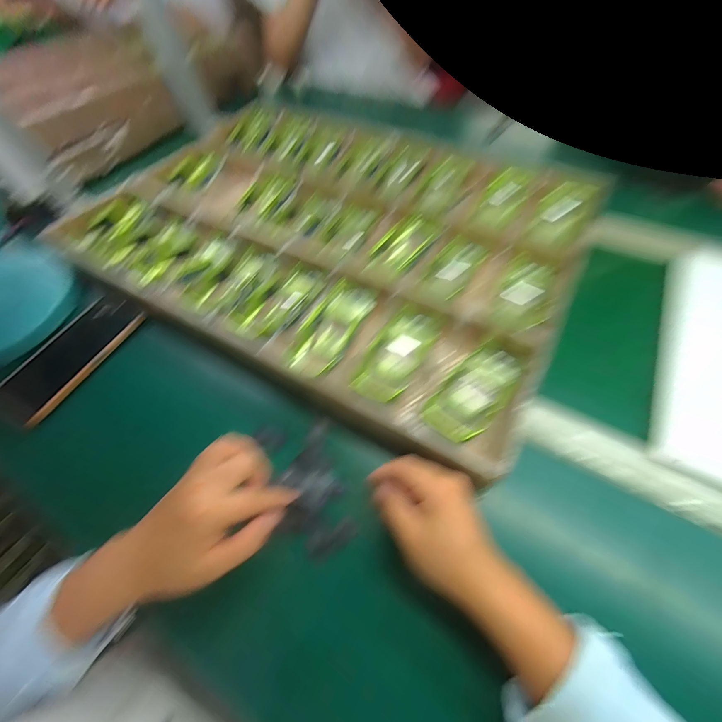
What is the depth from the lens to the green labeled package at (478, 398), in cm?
33.2
